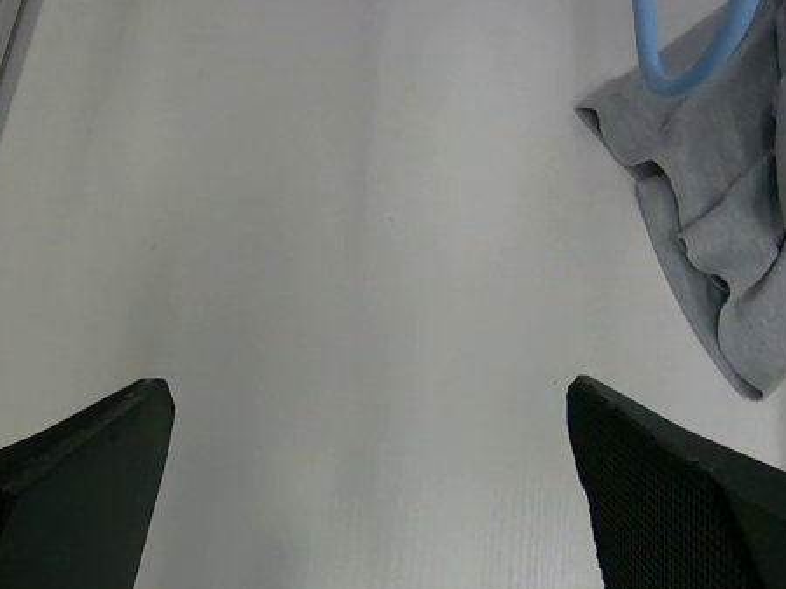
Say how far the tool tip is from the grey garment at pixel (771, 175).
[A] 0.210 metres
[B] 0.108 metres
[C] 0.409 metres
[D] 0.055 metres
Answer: [C] 0.409 metres
